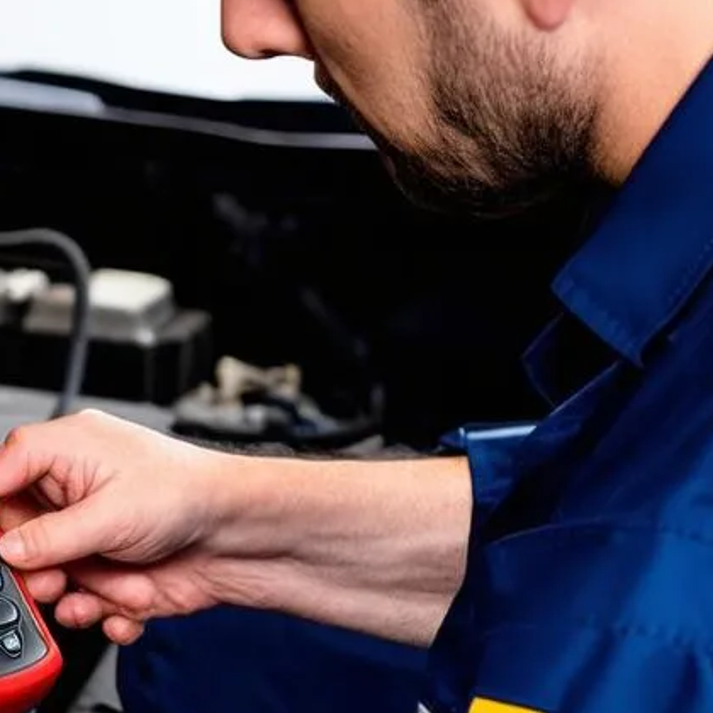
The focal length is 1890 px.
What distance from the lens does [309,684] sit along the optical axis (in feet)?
3.91

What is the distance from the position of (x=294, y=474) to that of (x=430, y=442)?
0.66m

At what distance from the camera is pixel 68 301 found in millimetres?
1727

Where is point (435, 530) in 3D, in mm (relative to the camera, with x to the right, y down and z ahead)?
(52, 114, 1240)

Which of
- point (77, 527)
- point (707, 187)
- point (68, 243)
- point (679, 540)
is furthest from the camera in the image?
point (68, 243)

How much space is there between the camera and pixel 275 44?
0.92 meters

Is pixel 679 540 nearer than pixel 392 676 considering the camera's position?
Yes

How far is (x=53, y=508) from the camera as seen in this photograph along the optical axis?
3.68ft

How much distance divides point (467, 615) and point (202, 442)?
0.72 metres

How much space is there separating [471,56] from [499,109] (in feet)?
0.10

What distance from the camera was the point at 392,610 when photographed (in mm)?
1221

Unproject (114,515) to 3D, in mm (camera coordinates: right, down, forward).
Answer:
(-139, 91, 1075)

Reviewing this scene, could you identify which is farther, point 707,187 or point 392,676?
point 392,676

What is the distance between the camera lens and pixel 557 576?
2.37ft

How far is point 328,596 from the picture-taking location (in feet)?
3.95

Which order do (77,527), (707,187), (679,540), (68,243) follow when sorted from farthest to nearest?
(68,243) > (77,527) > (707,187) > (679,540)

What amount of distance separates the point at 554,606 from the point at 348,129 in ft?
4.42

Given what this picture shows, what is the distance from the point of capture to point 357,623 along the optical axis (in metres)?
1.21

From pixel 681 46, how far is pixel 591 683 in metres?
0.30

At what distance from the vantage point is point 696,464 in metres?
0.70

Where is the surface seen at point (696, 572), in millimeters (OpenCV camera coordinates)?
(121, 77, 678)

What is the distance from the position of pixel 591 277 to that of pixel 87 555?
1.28ft

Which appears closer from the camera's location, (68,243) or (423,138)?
(423,138)
